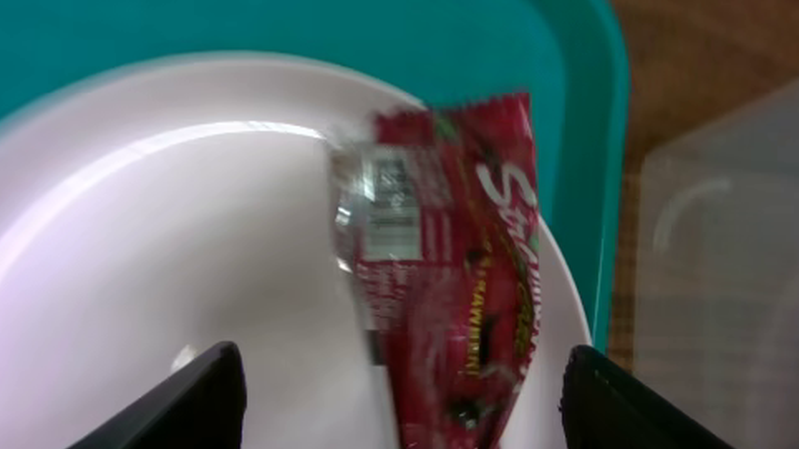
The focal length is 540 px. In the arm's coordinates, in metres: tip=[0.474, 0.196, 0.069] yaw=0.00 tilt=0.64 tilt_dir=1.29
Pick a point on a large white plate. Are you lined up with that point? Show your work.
Large white plate: at (110, 244)
Where the gripper would land if lowered straight down: (358, 335)
Error right in the picture ≈ -0.070 m
Error up in the picture ≈ 0.025 m
Picture right, in the arm's axes = (cos(yaw), sin(yaw)) = (cos(0.00), sin(0.00)) = (1.000, 0.000)
Picture up, in the arm's axes = (-sin(yaw), cos(yaw)) = (0.000, 1.000)
Move = error right · picture right + error up · picture up = -0.070 · (1.000, 0.000) + 0.025 · (0.000, 1.000) = (-0.070, 0.025) m
Goal = tip + move = (0.474, 0.196) + (-0.070, 0.025) = (0.404, 0.221) m
Distance to move = √((-0.070)² + 0.025²) = 0.074 m
Lined up (within 0.02 m)? 0.074 ≥ 0.02, so no
